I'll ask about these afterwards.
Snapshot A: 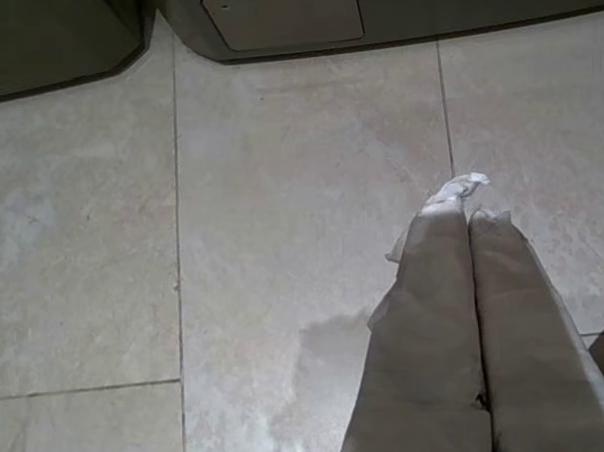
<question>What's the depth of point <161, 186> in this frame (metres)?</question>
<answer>0.846 metres</answer>
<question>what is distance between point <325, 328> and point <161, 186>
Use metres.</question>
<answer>0.277 metres</answer>
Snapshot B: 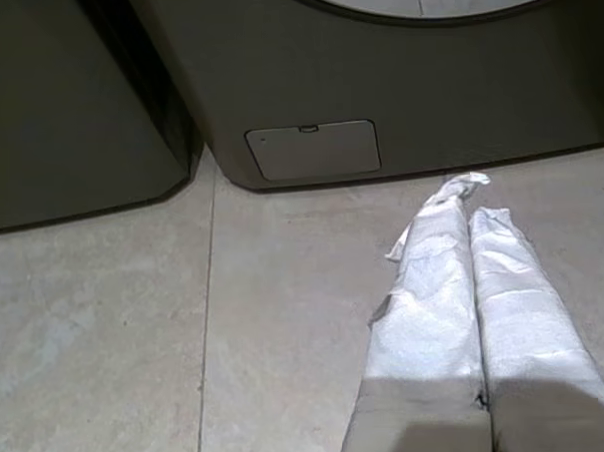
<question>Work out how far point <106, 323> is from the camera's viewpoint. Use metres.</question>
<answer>0.924 metres</answer>
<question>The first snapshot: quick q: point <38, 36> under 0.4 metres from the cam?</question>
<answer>no</answer>
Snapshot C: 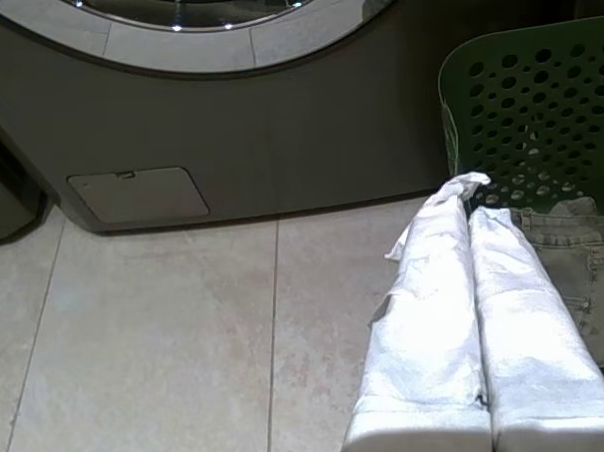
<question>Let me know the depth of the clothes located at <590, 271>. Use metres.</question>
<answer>0.735 metres</answer>
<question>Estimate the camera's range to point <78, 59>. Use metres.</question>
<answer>0.751 metres</answer>
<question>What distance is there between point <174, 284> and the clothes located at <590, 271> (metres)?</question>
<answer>0.584 metres</answer>
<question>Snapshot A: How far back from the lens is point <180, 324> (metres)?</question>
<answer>0.794 metres</answer>
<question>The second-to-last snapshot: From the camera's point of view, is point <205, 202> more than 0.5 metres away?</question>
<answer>yes</answer>
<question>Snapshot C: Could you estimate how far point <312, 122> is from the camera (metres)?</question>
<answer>0.836 metres</answer>
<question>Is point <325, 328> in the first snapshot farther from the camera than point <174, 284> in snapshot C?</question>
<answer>no</answer>
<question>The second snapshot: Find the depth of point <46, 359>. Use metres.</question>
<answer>0.917 metres</answer>
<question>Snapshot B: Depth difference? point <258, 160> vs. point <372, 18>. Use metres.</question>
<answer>0.224 metres</answer>
